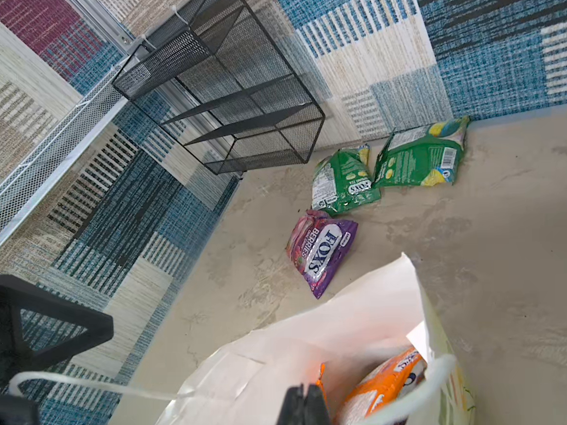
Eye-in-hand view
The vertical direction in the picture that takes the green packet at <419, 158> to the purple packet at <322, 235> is down.
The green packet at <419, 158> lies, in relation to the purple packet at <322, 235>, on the right side of it in the image.
